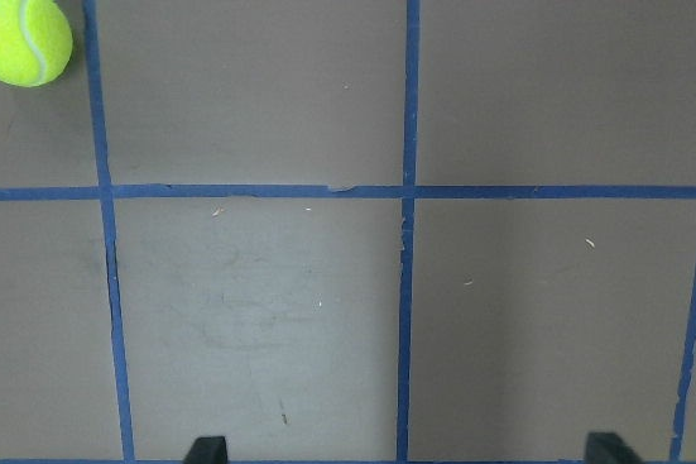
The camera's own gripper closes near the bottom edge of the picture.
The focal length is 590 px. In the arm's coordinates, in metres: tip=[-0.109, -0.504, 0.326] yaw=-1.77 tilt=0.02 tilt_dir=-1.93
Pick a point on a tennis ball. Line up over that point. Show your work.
Tennis ball: at (17, 38)
Going straight down, the gripper lands at: (379, 265)
Error right in the picture ≈ -0.236 m
Error up in the picture ≈ 0.165 m
Picture right, in the arm's axes = (cos(yaw), sin(yaw)) = (cos(-1.77), sin(-1.77)) = (-0.198, -0.980)
Picture up, in the arm's axes = (-sin(yaw), cos(yaw)) = (0.980, -0.198)
Move = error right × picture right + error up × picture up = -0.236 × (-0.198, -0.980) + 0.165 × (0.980, -0.198) = (0.208, 0.199) m
Target = tip + move = (-0.109, -0.504) + (0.208, 0.199) = (0.099, -0.305) m
Distance to move = √(0.208² + 0.199²) = 0.288 m
Already lined up (within 0.02 m)? 0.288 ≥ 0.02, so no
